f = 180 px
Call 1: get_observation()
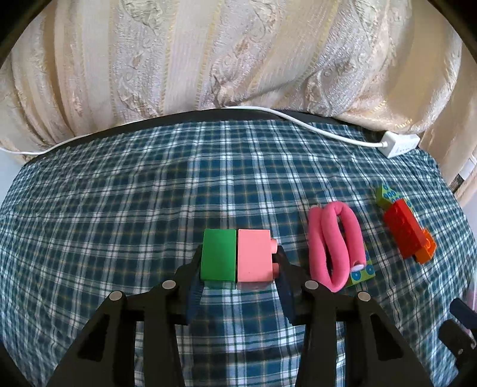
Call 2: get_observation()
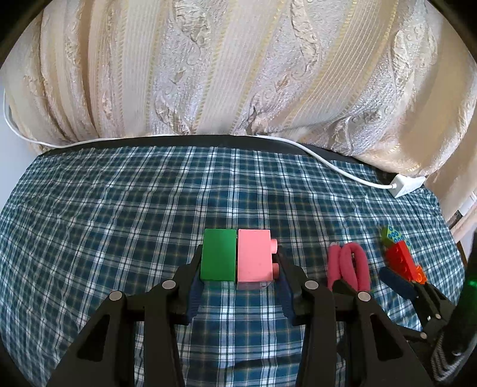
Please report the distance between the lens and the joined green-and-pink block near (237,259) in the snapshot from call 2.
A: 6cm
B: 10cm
B
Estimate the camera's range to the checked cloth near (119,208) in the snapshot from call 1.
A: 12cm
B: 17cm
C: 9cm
B
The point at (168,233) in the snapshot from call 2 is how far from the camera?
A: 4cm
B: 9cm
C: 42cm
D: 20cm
D
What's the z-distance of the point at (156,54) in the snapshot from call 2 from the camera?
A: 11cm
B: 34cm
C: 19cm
C
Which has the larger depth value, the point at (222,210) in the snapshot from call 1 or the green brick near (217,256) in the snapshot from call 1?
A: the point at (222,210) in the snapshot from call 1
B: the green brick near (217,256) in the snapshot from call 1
A
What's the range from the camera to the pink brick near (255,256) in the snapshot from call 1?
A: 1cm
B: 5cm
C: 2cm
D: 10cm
D
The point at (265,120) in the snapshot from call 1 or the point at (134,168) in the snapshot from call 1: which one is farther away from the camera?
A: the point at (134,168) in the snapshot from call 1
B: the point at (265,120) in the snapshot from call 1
B
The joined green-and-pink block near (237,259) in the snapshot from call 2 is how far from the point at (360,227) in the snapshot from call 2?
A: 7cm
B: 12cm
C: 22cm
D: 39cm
C
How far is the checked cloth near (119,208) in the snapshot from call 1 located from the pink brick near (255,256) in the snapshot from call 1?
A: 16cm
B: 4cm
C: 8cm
A
